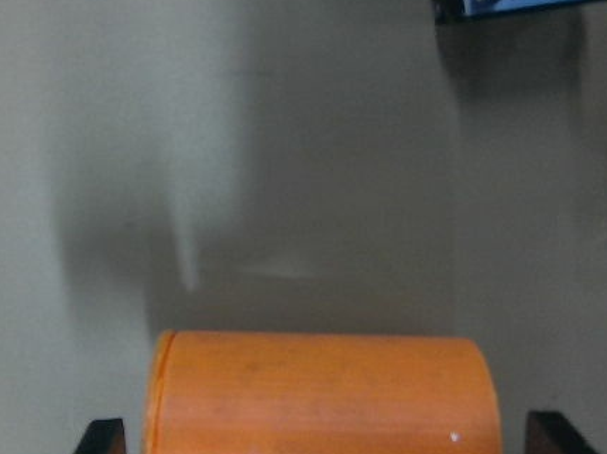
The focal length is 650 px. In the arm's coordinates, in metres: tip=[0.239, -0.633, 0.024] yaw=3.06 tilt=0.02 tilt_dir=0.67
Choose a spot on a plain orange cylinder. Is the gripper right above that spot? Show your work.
Plain orange cylinder: at (321, 419)
Going straight down, the gripper lands at: (320, 430)
Gap right in the picture ≈ 0.000 m
Gap up in the picture ≈ 0.009 m
Picture right, in the arm's axes = (cos(yaw), sin(yaw)) = (cos(3.06), sin(3.06)) = (-0.997, 0.082)
Picture up, in the arm's axes = (-sin(yaw), cos(yaw)) = (-0.082, -0.997)
Move = gap right × picture right + gap up × picture up = 0.000 × (-0.997, 0.082) + 0.009 × (-0.082, -0.997) = (-0.001, -0.009) m
New position = tip + move = (0.239, -0.633) + (-0.001, -0.009) = (0.238, -0.642) m
Length of the move = √((-0.001)² + (-0.009)²) = 0.009 m
Lined up (within 0.02 m)? 0.009 < 0.02, so yes
